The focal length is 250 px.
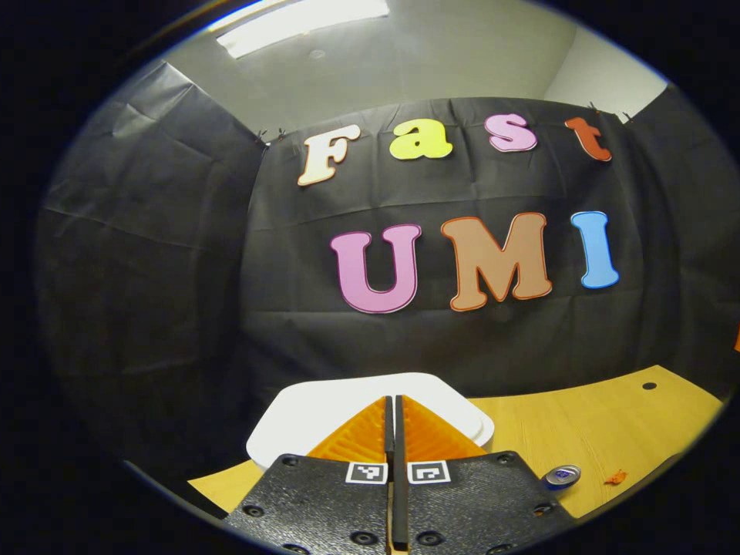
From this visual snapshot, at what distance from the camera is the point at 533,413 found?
42.1cm

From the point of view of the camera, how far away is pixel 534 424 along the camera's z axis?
372 millimetres

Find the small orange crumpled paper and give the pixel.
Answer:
(615, 478)

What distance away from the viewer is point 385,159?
30.35 inches

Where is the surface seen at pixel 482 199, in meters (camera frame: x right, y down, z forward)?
(0.339, -0.277, 0.656)

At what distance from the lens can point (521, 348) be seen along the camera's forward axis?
0.605 metres

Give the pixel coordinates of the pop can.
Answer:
[561, 476]

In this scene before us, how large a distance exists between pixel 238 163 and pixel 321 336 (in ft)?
2.848

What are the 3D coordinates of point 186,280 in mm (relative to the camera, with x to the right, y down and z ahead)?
(-564, 7, 589)

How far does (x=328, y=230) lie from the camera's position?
0.815 m

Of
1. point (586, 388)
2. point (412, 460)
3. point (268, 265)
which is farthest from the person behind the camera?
point (268, 265)

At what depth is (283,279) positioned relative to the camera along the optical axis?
867 mm

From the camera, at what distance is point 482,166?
66.5 cm

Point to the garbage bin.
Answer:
(273,447)

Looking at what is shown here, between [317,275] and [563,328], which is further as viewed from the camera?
[317,275]

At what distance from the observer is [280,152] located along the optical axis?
96.2 centimetres

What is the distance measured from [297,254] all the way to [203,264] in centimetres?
34.8

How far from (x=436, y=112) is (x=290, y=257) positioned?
2.818 feet

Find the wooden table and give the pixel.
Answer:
[597, 432]

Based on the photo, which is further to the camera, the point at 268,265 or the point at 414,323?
the point at 268,265

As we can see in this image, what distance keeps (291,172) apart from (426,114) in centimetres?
61.3
